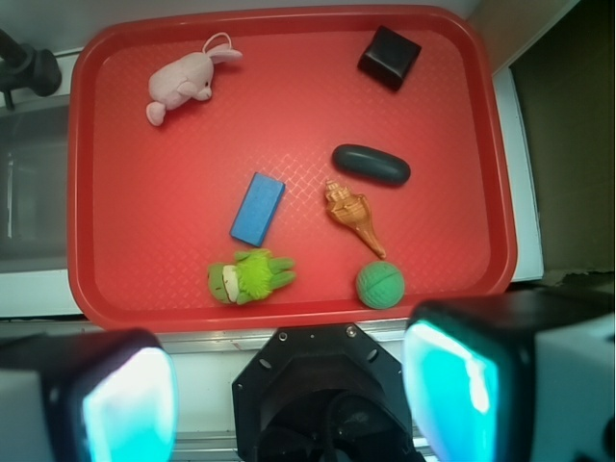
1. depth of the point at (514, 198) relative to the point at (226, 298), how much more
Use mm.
About 41 mm.
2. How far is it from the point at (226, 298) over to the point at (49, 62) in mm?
Somewhere around 302 mm.
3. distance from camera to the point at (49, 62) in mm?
296 mm, roughly.
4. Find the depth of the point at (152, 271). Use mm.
Its depth is about 287 mm.
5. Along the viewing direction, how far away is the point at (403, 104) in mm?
Close to 307 mm.
